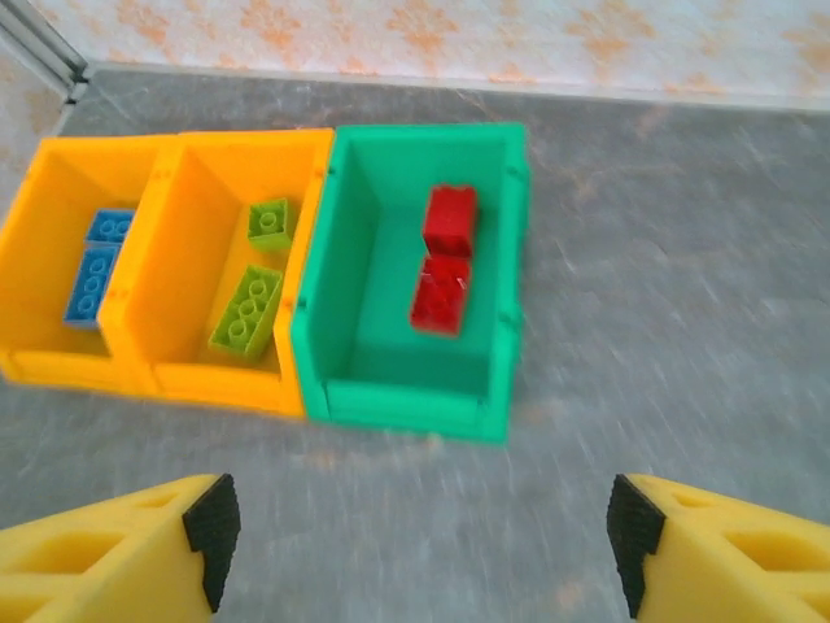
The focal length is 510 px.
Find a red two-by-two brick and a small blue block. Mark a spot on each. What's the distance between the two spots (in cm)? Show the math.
Red two-by-two brick: at (450, 210), depth ≈ 34.0 cm
Small blue block: at (99, 258), depth ≈ 40.4 cm
Gap across the image ≈ 27.9 cm
Depth gap = 40.4 - 34.0 = 6.4 cm
Distance = √(gap across the image² + depth gap²) = √(27.9² + 6.4²) = 28.6 cm
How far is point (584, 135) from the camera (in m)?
0.381
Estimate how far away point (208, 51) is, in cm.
49.7
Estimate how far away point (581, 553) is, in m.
0.283
